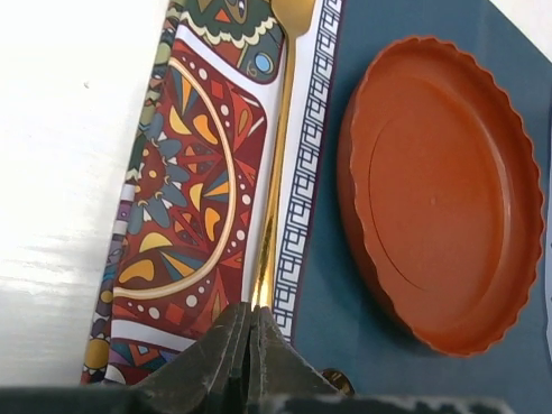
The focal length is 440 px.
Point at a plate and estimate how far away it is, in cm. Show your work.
Pixel: (441, 192)
Edge pixels: (419, 39), (462, 355)
Size in pixels = sqrt((462 - 419)**2 + (355 - 39)**2) = 319 px
Physical size ~ 17.5 cm
Depth = focal length * physical size / size in pixels = 440 * 17.5 / 319 = 24.1 cm
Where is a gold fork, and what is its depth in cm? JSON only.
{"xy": [294, 17], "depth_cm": 20.5}
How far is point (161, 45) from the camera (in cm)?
16.8
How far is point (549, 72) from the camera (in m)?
0.357
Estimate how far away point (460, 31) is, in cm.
28.7
